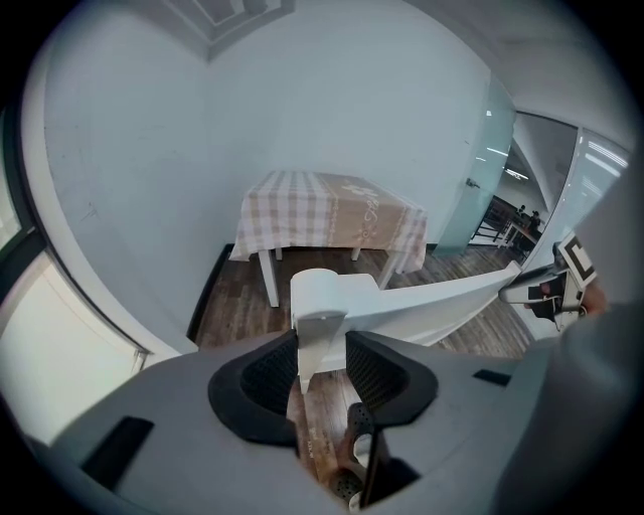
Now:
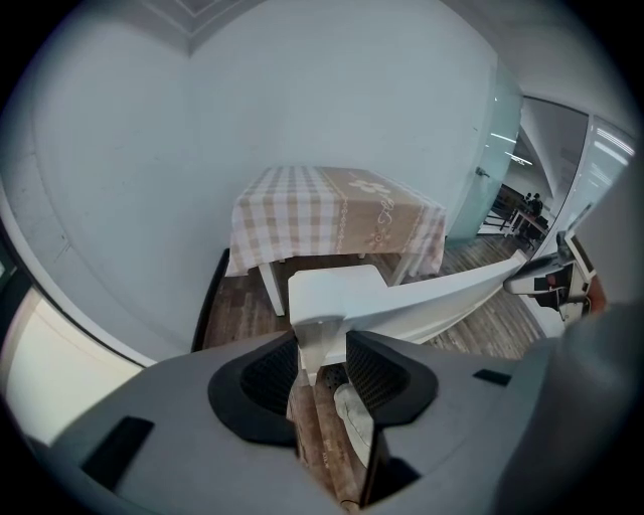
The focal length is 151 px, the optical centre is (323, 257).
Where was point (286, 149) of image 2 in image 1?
[289, 155]
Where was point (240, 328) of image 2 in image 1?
[236, 317]
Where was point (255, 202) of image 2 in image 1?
[262, 196]
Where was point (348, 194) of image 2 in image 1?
[340, 194]
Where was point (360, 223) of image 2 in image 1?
[349, 219]
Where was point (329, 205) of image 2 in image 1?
[323, 202]
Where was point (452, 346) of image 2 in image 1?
[440, 346]
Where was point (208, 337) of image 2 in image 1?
[204, 323]
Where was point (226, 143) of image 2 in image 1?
[236, 145]
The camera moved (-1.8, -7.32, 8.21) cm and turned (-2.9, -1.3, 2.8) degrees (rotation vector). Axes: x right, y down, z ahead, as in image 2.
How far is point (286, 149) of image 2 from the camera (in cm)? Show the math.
Match in image 1: (289, 155)
Lens distortion: too large to triangulate
Estimated depth: about 83.1 cm
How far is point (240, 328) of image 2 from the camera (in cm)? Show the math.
Match in image 1: (236, 317)
Lens distortion: too large to triangulate
Estimated depth: about 84.7 cm
